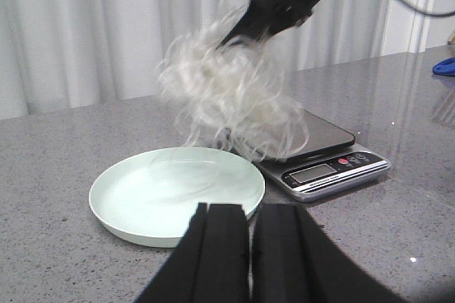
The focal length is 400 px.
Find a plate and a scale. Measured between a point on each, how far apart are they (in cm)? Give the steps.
Plate: at (145, 199), depth ~ 43.8 cm
Scale: at (332, 164), depth ~ 48.3 cm
Gap across the image ~ 21.5 cm
Depth gap = 48.3 - 43.8 = 4.5 cm
Straight-line distance = sqrt(gap across the image**2 + depth gap**2) = sqrt(21.5**2 + 4.5**2) = 22.0 cm
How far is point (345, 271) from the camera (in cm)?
8.0
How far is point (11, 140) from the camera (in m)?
0.583
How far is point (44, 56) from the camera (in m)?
0.687
